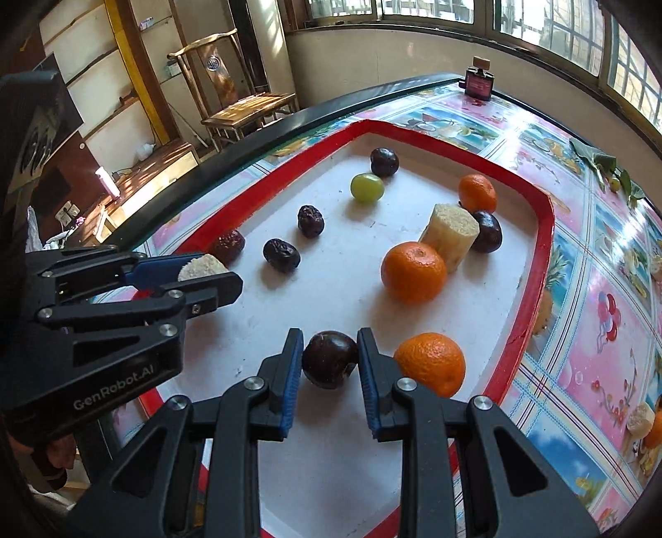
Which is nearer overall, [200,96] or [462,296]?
[462,296]

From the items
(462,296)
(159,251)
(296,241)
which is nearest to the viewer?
(462,296)

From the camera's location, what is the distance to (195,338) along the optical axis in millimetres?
147

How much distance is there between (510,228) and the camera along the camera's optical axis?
164 mm

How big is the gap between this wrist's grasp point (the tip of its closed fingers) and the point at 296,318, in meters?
0.029

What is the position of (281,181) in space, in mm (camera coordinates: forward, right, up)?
(197, -38, 74)

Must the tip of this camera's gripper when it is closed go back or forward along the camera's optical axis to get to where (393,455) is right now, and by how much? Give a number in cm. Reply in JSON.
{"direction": "back", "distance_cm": 2.9}

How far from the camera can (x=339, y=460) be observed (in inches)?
4.03

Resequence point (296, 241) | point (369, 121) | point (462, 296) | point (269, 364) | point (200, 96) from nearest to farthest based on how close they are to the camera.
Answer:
1. point (269, 364)
2. point (462, 296)
3. point (296, 241)
4. point (369, 121)
5. point (200, 96)

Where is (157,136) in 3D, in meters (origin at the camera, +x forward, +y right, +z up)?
(1.327, -1.229, 0.976)

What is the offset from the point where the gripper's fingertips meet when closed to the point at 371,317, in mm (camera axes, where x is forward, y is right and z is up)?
(13, 24, 11)

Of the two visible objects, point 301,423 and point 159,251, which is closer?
point 301,423

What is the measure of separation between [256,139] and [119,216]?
1.404 m

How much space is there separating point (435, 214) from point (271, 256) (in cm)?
10.3

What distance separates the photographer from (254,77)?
124.4cm

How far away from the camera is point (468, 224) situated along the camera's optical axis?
0.419ft

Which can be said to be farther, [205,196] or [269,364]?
[205,196]

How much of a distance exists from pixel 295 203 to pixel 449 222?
0.407 feet

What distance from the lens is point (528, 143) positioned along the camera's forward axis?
0.242 m

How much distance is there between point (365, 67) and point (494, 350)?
1.609m

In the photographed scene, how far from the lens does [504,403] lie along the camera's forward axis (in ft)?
0.341

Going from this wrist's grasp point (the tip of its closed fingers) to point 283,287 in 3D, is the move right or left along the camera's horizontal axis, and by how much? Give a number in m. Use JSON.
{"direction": "left", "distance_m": 0.030}

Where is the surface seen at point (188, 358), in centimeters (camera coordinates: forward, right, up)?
(14.1, -9.1, -5.6)

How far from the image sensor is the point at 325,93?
4.872 feet

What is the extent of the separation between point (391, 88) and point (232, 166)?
31.1cm

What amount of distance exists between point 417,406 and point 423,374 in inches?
1.25

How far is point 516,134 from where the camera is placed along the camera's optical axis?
25.7 centimetres
